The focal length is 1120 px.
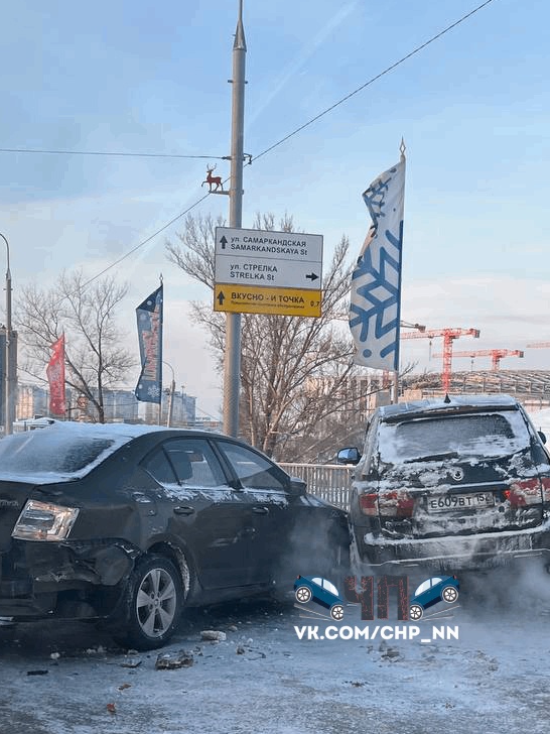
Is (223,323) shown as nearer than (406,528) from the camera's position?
No

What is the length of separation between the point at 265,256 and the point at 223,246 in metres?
0.67

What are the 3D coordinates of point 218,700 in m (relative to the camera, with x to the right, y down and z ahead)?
(-0.29, 1.71, 5.65)

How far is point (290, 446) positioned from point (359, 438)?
1765 mm

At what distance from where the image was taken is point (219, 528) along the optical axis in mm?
7683

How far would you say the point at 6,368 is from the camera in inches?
1489

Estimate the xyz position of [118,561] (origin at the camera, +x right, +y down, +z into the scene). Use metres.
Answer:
(-0.94, 1.16, 6.67)

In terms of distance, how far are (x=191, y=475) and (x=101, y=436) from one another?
68cm

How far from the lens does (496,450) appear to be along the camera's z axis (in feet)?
29.6

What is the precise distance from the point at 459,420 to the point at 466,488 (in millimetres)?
668

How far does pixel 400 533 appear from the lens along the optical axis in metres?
8.95

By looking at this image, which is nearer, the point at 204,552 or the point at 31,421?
the point at 204,552

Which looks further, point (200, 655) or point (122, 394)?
point (122, 394)

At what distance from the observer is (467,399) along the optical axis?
9527 mm

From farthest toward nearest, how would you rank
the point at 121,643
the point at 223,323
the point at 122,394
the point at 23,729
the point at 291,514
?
the point at 122,394 > the point at 223,323 > the point at 291,514 > the point at 121,643 > the point at 23,729

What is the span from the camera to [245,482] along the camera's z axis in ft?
27.2

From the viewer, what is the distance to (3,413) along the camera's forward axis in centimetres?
4179

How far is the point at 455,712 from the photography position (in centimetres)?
546

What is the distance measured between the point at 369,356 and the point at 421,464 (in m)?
7.14

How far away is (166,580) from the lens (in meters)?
7.12

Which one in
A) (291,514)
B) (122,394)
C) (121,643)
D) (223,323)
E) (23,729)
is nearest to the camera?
(23,729)

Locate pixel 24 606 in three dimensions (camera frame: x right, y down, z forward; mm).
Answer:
(-1434, 1371, 6375)

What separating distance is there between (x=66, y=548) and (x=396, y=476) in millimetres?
3429
